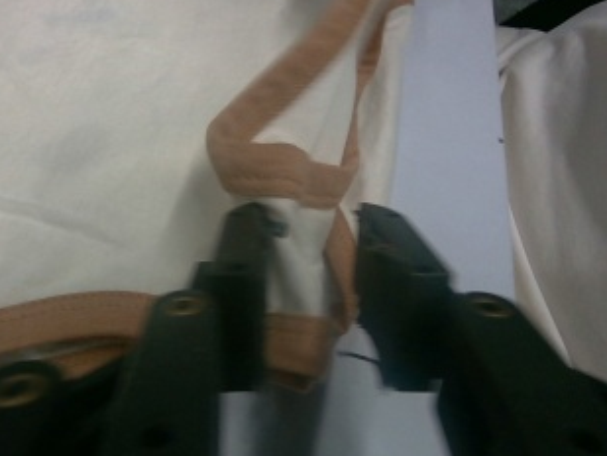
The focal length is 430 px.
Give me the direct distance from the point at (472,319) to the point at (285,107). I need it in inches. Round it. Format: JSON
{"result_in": 3}
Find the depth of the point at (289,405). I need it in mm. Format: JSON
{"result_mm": 108}
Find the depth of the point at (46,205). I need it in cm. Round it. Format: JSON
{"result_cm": 12}
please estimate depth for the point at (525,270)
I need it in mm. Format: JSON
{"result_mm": 176}
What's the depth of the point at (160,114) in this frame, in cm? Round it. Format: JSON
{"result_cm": 15}
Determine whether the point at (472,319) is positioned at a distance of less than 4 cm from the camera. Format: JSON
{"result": false}
